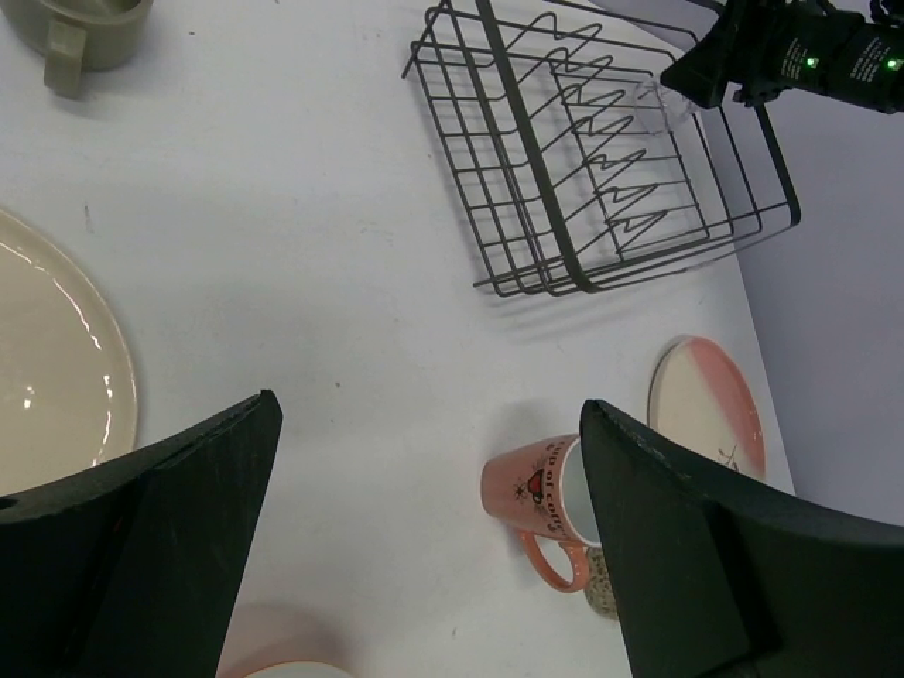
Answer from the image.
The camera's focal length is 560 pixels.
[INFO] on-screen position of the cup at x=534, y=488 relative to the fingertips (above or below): Below.
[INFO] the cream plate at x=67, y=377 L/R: Left.
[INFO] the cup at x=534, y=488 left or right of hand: Right.
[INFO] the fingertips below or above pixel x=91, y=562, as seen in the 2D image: Above.
